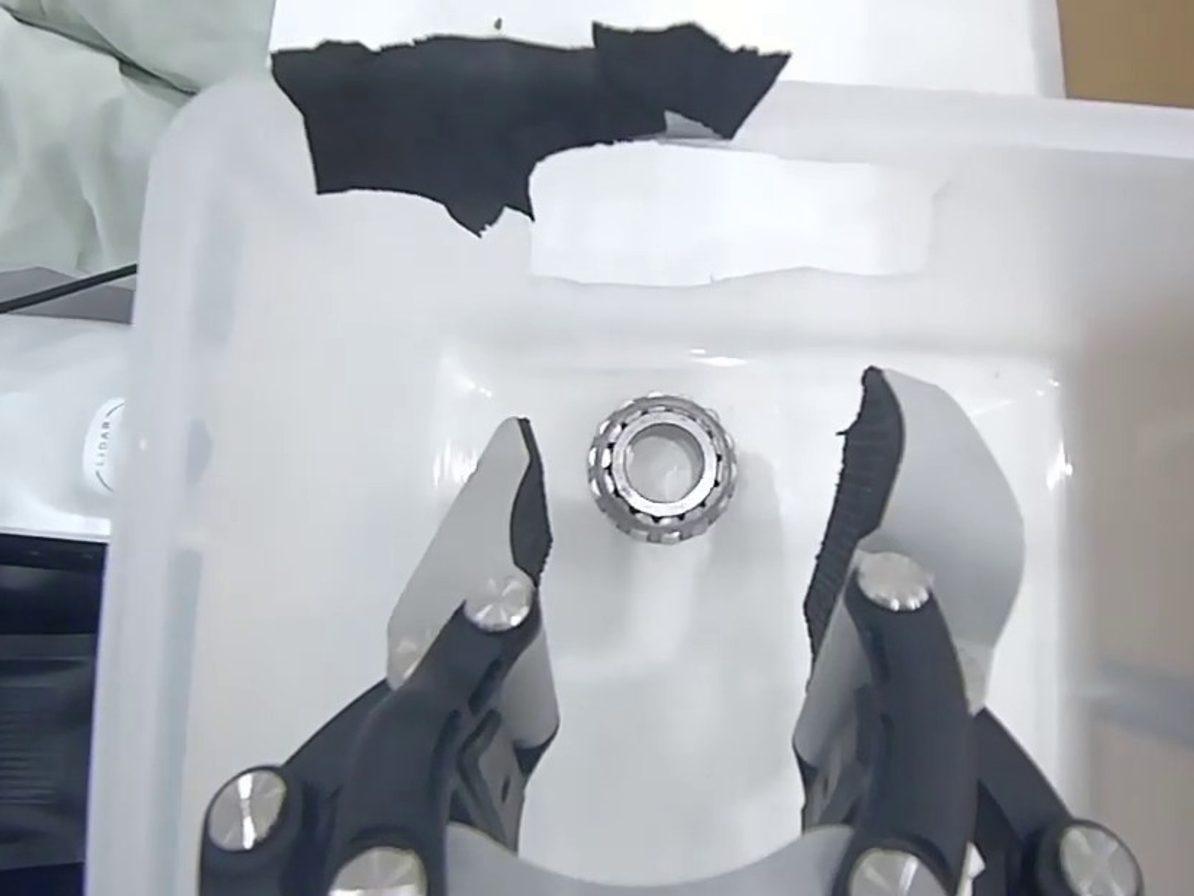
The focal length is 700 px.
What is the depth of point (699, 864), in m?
0.169
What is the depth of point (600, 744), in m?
0.172
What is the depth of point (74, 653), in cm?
46.1
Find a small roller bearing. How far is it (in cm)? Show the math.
Pixel: (664, 473)
Edges: (589, 469), (735, 469)
Size in the image = 735 − 589 = 146 px
True size ≈ 3.5 cm
Depth = focal length × true size ÷ size in the image = 700 × 3.5 ÷ 146 = 16.8 cm
